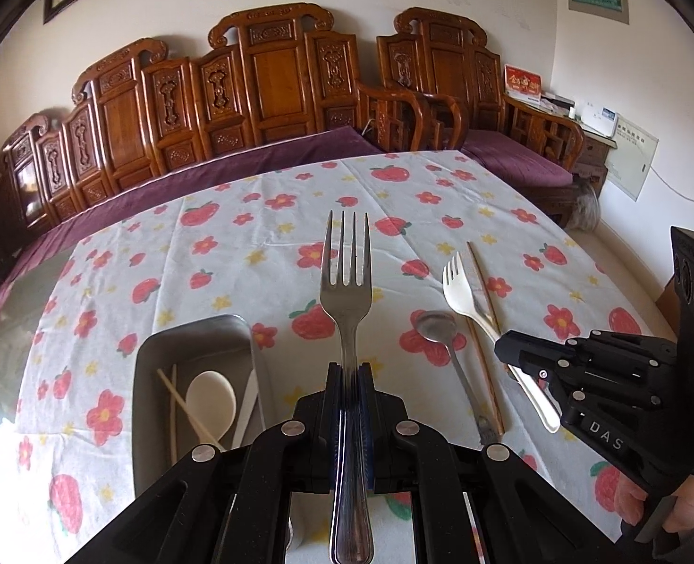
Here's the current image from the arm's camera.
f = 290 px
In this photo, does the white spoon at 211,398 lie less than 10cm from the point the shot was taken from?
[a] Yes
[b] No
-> [b]
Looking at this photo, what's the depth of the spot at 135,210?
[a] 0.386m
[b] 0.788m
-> [b]
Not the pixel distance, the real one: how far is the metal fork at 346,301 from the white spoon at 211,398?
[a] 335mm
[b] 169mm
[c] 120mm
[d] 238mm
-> [b]
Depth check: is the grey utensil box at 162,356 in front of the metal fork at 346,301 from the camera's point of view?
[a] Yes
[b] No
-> [b]
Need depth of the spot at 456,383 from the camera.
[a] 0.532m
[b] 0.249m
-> [b]
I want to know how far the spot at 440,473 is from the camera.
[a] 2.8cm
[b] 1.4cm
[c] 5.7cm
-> [c]
